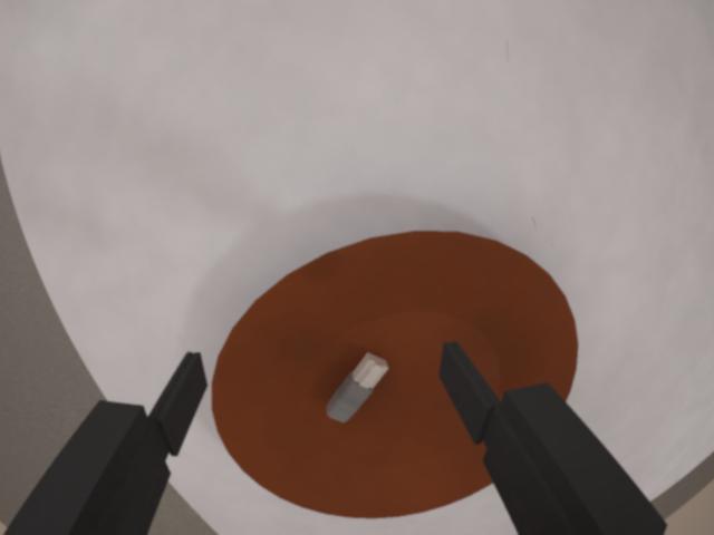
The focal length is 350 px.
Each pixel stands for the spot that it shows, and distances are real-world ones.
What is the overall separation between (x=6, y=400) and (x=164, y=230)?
1.856m

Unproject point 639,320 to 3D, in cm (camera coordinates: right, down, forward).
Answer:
(20.9, 3.8, 19.6)

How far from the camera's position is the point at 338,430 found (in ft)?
0.639

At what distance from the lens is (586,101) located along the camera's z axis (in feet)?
0.470

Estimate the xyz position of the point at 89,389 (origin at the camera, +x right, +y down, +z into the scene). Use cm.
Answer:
(-94.6, 44.6, 93.1)

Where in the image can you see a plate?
(409, 405)

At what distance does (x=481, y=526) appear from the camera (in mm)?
270

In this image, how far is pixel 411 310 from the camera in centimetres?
16.9

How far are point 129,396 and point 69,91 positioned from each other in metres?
0.189

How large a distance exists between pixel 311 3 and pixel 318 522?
354mm

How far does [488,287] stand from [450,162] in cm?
6.1

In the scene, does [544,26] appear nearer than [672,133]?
Yes

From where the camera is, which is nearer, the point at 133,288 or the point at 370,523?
the point at 133,288

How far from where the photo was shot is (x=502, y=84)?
5.47 inches

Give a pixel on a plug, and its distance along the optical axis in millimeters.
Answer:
(356, 388), 168 millimeters

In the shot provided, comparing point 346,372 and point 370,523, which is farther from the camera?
point 370,523

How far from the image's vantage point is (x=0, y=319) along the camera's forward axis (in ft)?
2.650

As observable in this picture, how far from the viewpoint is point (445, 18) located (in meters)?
0.127

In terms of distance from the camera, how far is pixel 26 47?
4.01 inches
